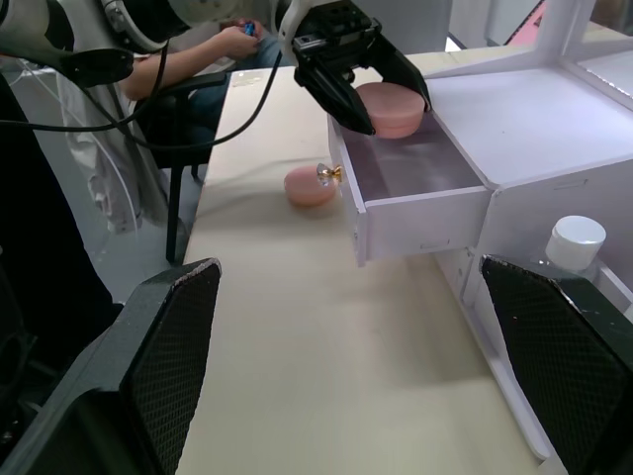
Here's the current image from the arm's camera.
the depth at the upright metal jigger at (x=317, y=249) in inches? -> not visible
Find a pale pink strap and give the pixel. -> no pale pink strap visible
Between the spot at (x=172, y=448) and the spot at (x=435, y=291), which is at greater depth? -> spot at (x=435, y=291)
